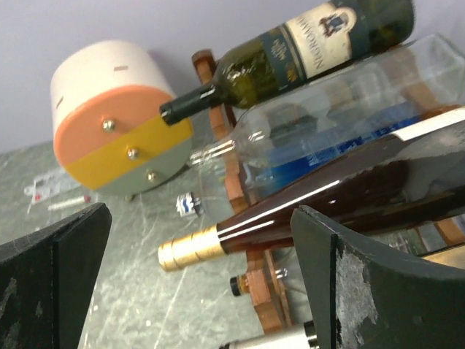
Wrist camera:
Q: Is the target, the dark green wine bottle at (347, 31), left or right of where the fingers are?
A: Right
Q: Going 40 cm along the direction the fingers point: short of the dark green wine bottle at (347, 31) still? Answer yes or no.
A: No
